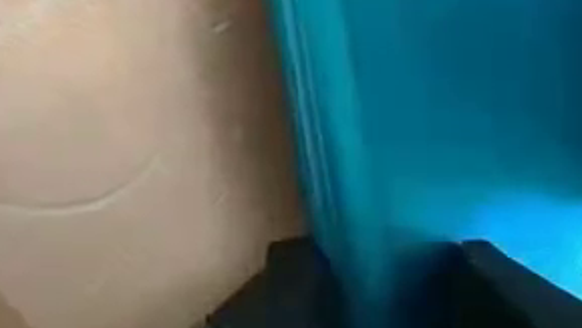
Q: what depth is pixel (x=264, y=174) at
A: I'd estimate 4.1 inches.
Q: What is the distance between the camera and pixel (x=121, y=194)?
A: Roughly 3.6 inches from the viewpoint.
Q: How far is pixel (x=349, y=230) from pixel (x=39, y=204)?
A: I get 1.6 inches.
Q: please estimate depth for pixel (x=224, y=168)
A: I'd estimate 3.9 inches.
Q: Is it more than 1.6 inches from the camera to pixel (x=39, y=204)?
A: Yep.
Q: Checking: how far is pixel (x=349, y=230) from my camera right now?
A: The depth is 3.6 inches.
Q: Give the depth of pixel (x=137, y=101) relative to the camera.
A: 3.7 inches from the camera.
